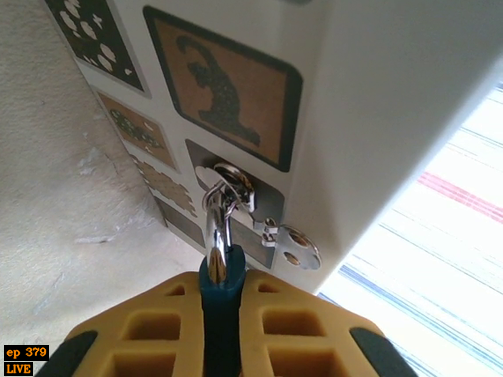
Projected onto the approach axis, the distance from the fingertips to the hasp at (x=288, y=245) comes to 10 millimeters.
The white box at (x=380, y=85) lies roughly 70 millimeters from the fingertips.
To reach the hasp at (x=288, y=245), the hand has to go right.
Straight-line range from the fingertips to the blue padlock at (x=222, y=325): 16 millimeters.
